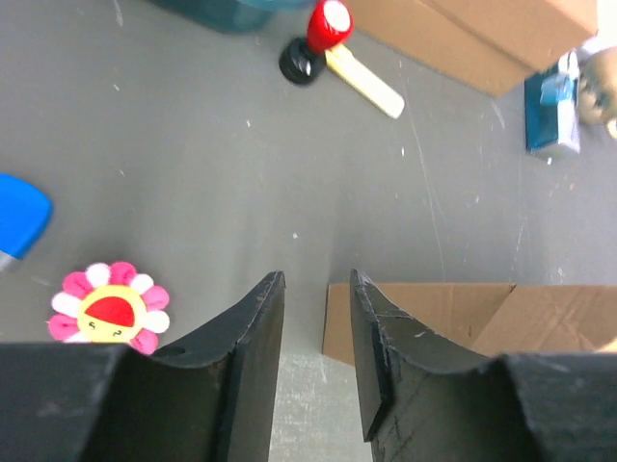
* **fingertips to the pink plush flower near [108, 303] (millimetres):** 164
